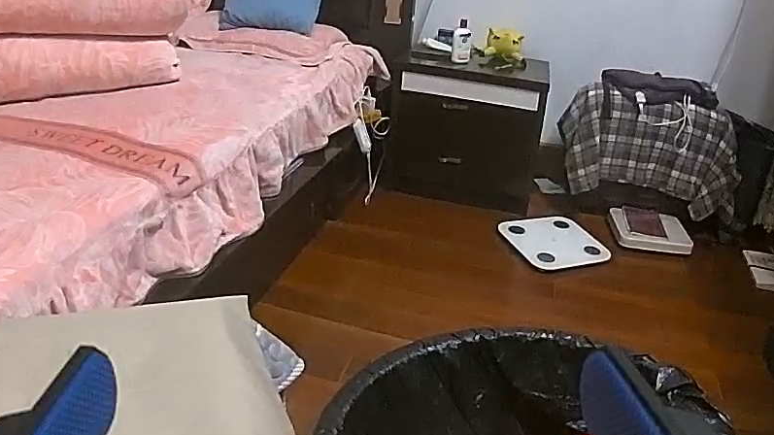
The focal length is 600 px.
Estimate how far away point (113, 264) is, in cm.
90.0
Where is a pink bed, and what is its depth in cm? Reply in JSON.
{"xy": [6, 169], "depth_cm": 98.6}
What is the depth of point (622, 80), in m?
1.900
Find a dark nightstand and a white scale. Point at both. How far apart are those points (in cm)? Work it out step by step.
Dark nightstand: at (477, 130), depth: about 192.8 cm
White scale: at (555, 242), depth: about 179.6 cm
Difference across the image: about 42.3 cm
Depth difference = 192.8 - 179.6 = 13.2 cm
Straight-line distance = sqrt(difference across the image^2 + depth difference^2) = sqrt(42.3^2 + 13.2^2) = 44.3 cm
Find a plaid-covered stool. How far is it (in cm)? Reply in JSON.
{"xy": [652, 140], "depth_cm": 184.0}
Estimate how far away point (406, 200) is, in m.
2.045
